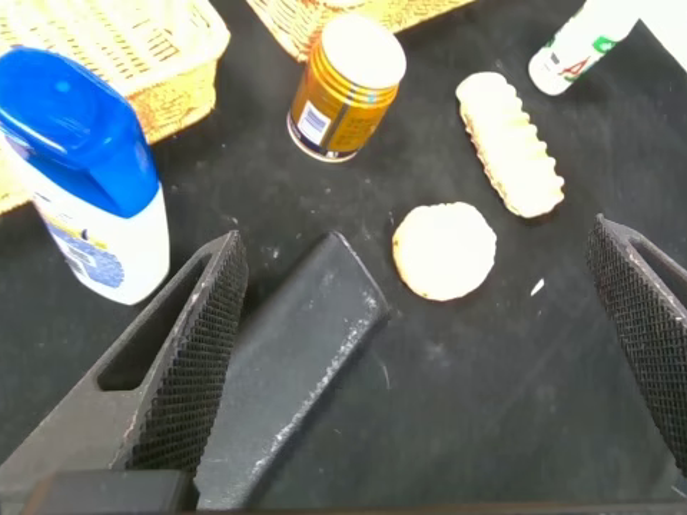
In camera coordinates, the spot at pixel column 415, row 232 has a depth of 33.9 cm.
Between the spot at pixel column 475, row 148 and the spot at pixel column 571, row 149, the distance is 13.1 cm.
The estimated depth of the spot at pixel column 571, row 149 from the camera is 48.1 cm.
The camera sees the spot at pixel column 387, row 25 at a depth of 42.1 cm.
